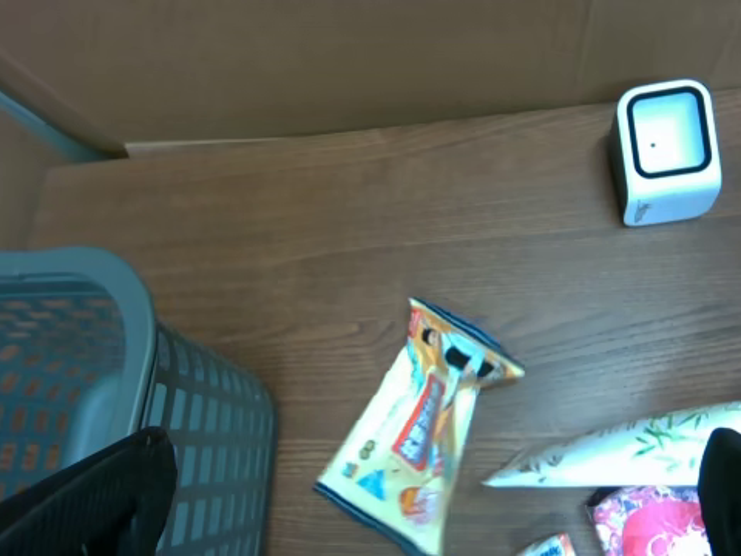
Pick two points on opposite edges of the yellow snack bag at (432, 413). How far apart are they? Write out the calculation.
True span ≈ 20.8 cm
Endpoints: (374, 527), (476, 329)
Span in the image = √((476 - 374)² + (527 - 329)²) = 223 px
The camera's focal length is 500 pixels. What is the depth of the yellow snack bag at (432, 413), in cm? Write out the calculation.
Depth = focal length × true span / span in the image = 500 × 20.8 / 223 = 46.6 cm
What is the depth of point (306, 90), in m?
0.612
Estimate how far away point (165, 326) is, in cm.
35.1
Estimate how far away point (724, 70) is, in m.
0.557
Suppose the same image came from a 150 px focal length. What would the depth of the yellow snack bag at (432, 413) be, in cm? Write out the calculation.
Depth = focal length × true span / span in the image = 150 × 20.8 / 223 = 14.0 cm
